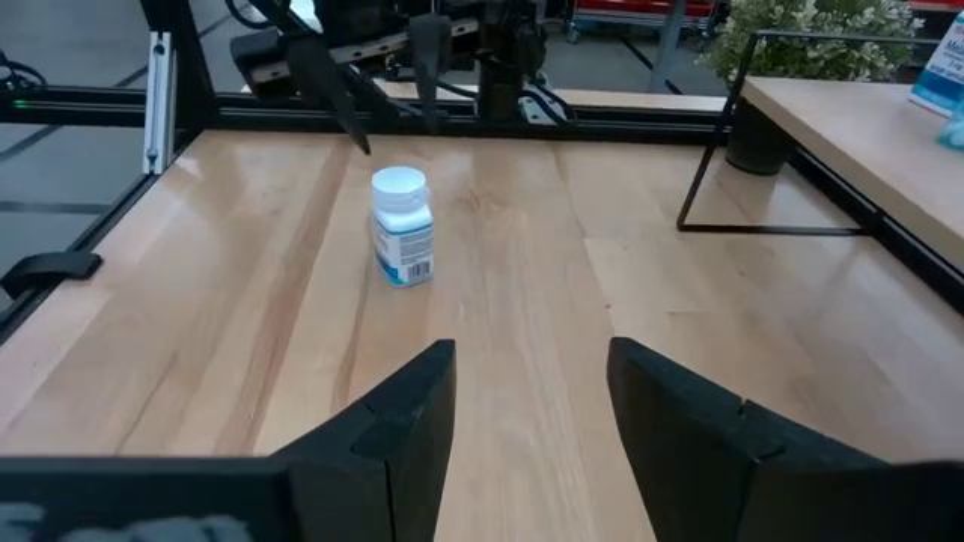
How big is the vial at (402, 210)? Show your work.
Physical size: about 9.2 cm
Edges: (402, 167), (402, 286)
Apparent size = 286 - 167 = 119 px
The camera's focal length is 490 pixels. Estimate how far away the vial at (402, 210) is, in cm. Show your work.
Distance from the camera = focal length * physical size / apparent size = 490 * 9.2 / 119 = 37.9 cm
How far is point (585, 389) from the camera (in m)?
0.322
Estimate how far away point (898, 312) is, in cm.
40.0
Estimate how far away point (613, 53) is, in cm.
359.3
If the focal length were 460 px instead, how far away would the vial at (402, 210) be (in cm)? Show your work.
Distance from the camera = focal length * physical size / apparent size = 460 * 9.2 / 119 = 35.6 cm
